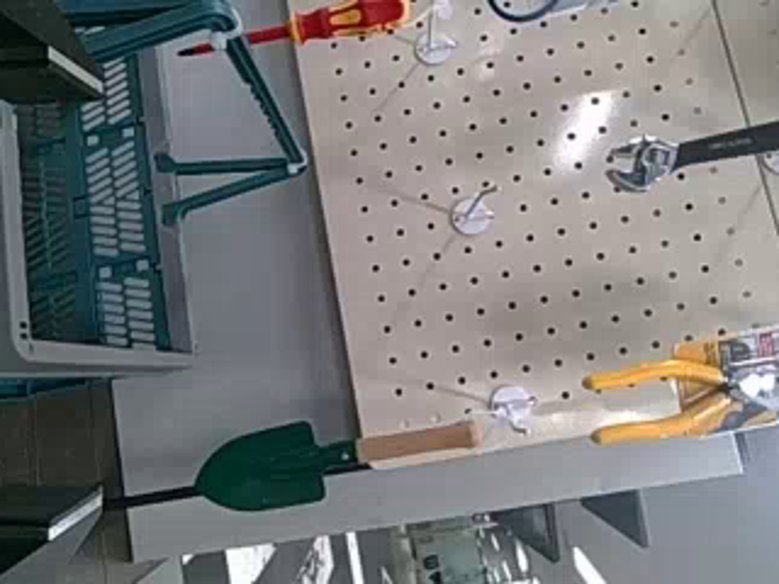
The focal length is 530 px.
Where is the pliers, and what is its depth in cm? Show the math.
Pixel: (714, 395)
Edge pixels: (687, 360), (696, 433)
Apparent size = √((696 - 687)² + (433 - 360)²) = 74 px
Real size ≈ 5.5 cm
Distance from the camera = focal length × real size / apparent size = 530 × 5.5 / 74 = 39.4 cm
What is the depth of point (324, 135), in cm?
51.8
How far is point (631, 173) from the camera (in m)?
0.395
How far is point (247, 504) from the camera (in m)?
0.394
